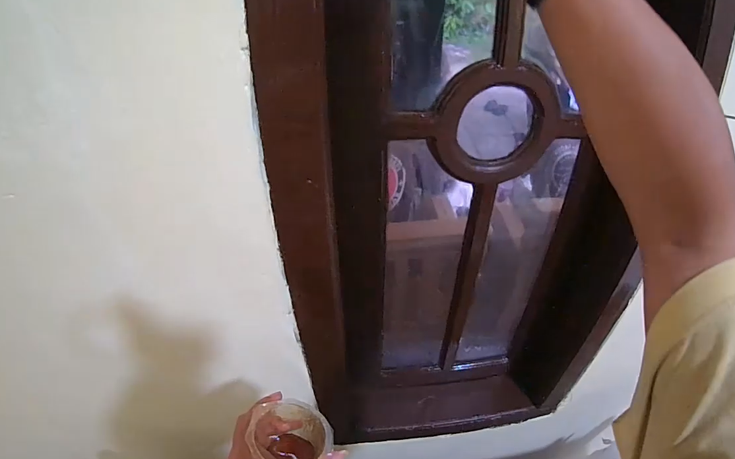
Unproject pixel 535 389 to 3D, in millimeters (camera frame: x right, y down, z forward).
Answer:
(331, 325, 718)

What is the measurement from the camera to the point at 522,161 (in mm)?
476

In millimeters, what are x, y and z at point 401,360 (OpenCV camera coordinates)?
(121, 478, 1423)

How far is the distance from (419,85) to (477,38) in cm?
8.3

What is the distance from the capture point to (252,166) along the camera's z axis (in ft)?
1.11

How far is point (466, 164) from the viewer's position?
0.47m

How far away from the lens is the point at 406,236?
4.078ft

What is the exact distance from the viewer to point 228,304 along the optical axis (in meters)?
0.44

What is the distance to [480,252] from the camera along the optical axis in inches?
22.81

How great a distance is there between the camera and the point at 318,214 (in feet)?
1.26

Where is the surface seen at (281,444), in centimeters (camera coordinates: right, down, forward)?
(-9.2, 23.4, 38.9)

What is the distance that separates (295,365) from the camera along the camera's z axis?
0.54 metres

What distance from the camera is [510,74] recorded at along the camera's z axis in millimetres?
406
